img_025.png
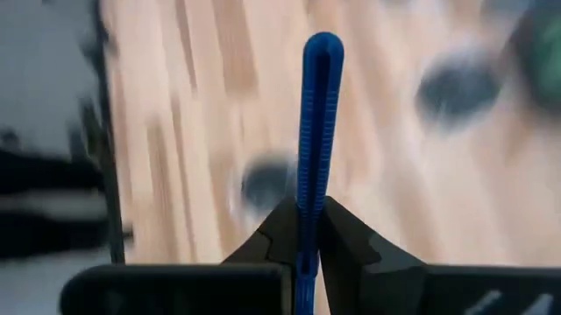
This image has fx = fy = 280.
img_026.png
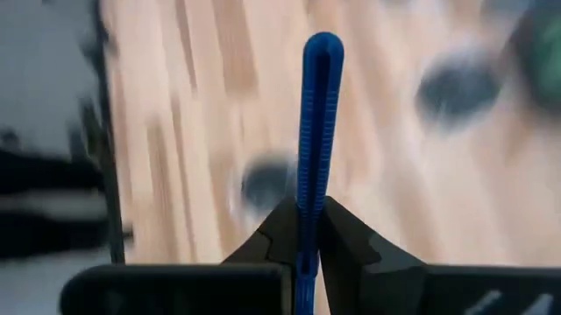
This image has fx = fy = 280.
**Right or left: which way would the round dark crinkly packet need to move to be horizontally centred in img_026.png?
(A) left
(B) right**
A

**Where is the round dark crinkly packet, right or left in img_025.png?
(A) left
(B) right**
B

